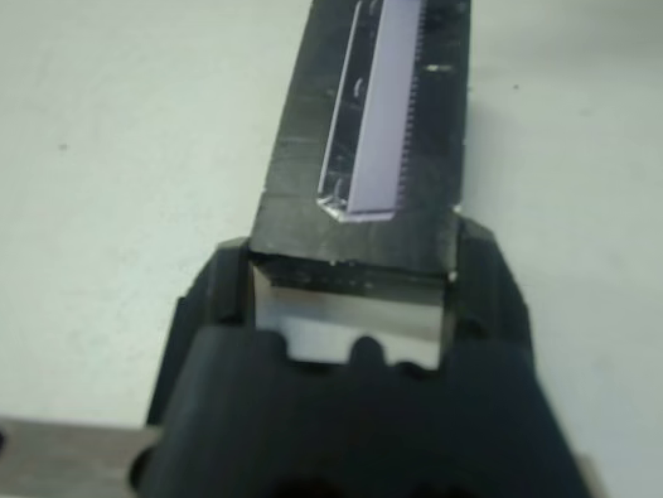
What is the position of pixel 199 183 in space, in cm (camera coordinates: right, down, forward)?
(-5.9, -2.9, 17.0)

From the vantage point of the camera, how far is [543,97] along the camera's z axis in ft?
0.604

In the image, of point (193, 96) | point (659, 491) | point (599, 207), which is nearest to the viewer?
point (659, 491)

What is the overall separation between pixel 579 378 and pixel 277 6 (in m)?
0.277

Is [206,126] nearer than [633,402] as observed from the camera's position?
No

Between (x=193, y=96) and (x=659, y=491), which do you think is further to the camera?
(x=193, y=96)

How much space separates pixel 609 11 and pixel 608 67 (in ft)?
0.222

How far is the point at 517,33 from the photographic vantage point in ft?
0.720

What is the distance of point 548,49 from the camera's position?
20.7 cm

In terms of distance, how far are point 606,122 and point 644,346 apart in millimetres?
108

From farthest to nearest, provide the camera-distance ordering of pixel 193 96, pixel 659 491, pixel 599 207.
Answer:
pixel 193 96, pixel 599 207, pixel 659 491

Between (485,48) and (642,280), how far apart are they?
0.499ft

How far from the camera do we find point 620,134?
16.5cm

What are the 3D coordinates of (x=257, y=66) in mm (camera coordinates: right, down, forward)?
(-42, -105, 221)

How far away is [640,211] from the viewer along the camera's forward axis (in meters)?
0.142

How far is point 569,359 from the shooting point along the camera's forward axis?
0.116 meters

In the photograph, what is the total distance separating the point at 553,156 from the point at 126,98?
21.8 cm

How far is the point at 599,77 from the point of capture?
7.45 inches

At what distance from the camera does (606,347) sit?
11.6 centimetres

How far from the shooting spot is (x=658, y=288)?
124 millimetres

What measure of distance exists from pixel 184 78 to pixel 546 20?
8.48 inches

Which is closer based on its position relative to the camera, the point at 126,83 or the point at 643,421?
the point at 643,421

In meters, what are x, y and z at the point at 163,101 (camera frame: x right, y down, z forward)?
(-0.091, -0.080, 0.207)
